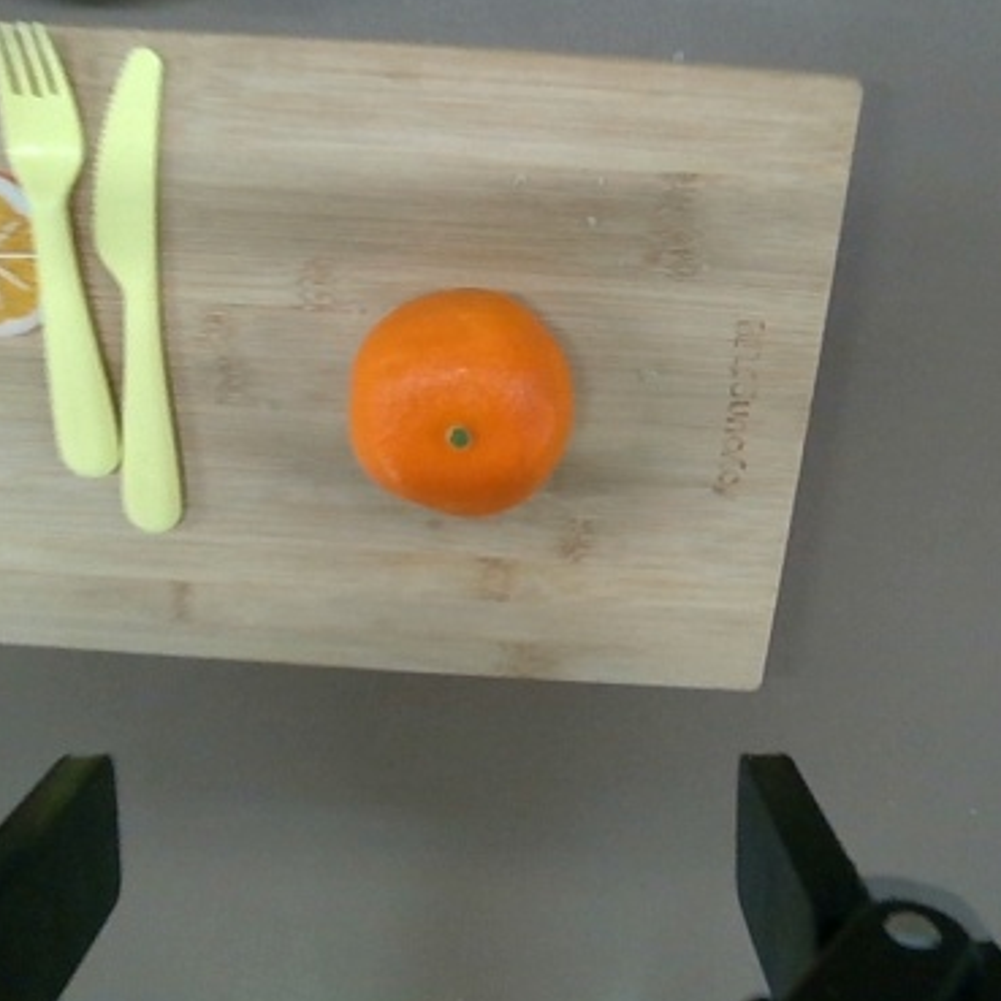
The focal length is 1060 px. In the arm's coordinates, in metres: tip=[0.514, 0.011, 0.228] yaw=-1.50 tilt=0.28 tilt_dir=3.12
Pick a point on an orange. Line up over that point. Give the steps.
Orange: pixel (462, 383)
Going straight down, the gripper lands at: (475, 387)
Gap right in the picture ≈ -0.004 m
Gap up in the picture ≈ 0.000 m
Picture right, in the arm's axes = (cos(yaw), sin(yaw)) = (cos(-1.50), sin(-1.50)) = (0.071, -0.997)
Picture up, in the arm's axes = (-sin(yaw), cos(yaw)) = (0.997, 0.071)
Move = gap right × picture right + gap up × picture up = -0.004 × (0.071, -0.997) + 0.000 × (0.997, 0.071) = (0.000, 0.004) m
Goal = tip + move = (0.514, 0.011) + (0.000, 0.004) = (0.514, 0.015) m
Distance to move = √(0.000² + 0.004²) = 0.004 m
Lined up before the move (within 0.02 m)? 0.004 < 0.02, so yes
